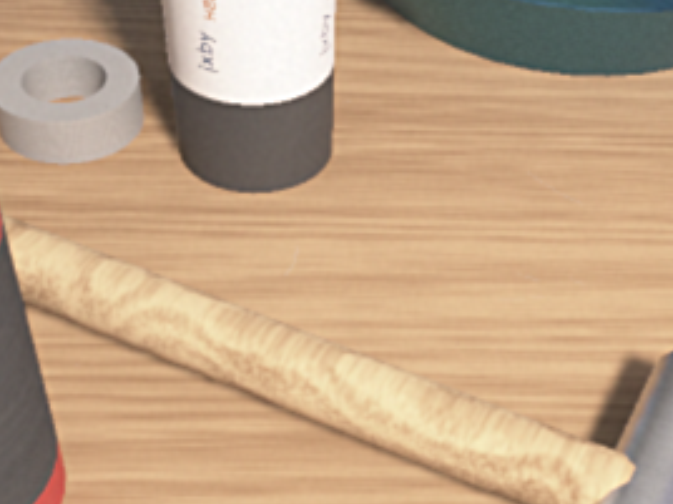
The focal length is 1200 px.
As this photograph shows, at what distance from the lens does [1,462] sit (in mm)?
309

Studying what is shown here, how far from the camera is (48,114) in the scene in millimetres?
458

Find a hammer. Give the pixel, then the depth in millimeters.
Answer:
(440, 435), 340 millimeters

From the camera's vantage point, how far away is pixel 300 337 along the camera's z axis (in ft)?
1.193

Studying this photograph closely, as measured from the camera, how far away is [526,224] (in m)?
0.444

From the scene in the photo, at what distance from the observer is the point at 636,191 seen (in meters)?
0.460
